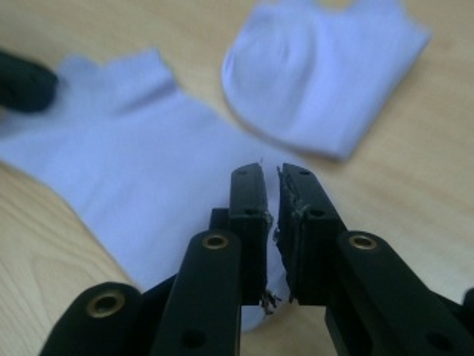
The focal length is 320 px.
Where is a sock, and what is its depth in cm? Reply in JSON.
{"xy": [137, 153], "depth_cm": 15.9}
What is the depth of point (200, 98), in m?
0.177
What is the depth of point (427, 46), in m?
0.186
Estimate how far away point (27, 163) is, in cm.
15.9
